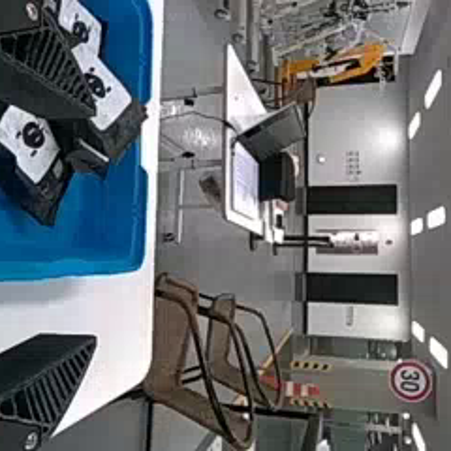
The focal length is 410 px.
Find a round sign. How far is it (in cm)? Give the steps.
Location: (410, 376)
Edge pixels: (389, 381), (431, 381)
Size in the image = 431 - 389 = 42 px
Real size ~ 44.3 cm
Depth = focal length * real size / size in the image = 410 * 44.3 / 42 = 432.5 cm
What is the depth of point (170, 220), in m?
2.522
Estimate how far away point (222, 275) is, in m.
3.779
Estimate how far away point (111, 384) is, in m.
0.561
